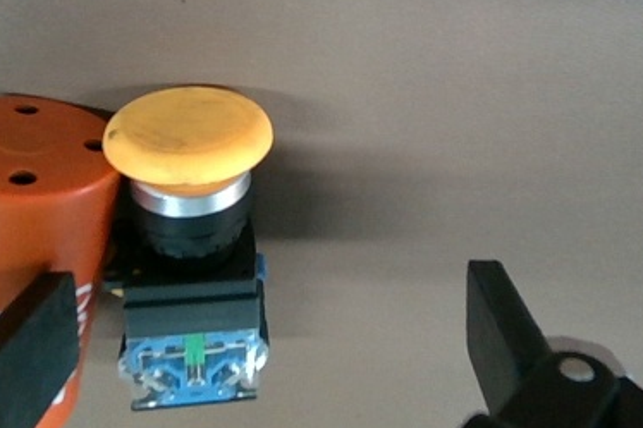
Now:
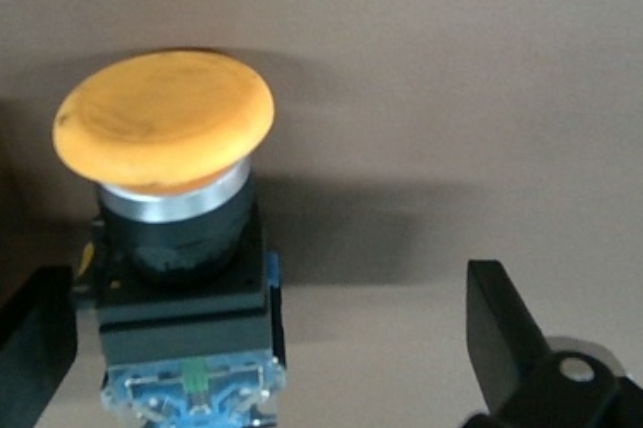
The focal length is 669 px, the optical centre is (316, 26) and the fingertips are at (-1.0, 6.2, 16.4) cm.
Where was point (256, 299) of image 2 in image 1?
[250, 285]
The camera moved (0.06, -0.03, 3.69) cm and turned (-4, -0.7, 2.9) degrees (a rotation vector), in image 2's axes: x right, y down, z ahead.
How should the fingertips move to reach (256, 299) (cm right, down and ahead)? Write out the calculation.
Match in image 1: (250, 285)
Lens distortion: small
Corrected for the turn = (250, 285) rotated by (4, 0.7, -2.9) degrees = (271, 235)
Parallax in y = 235 − 299 = -64 px
Pixels from centre = 235 − 26 = 209 px
Depth = (focal length × move down − pixels from centre × move ahead) / parallax = (669 × (-0.03) − 209 × 3.69) / (-64) = (-20.07 − 771.21) / (-64) = -791.28 / (-64) = 12.4 cm
Right of the camera = (x − centre x) × depth / focal length = (256 − 316) × 12.4 / 669 = -1.1 cm
Down from the camera = (y − centre y) × depth / focal length = (299 − 26) × 12.4 / 669 = 5.1 cm
Offset = (right, down, depth) − fingertips = (-1.1, 5.1, 12.4) − (-1.0, 6.2, 16.4) = (-0.1, -1.1, -4.0) cm
Between the fingers? maybe
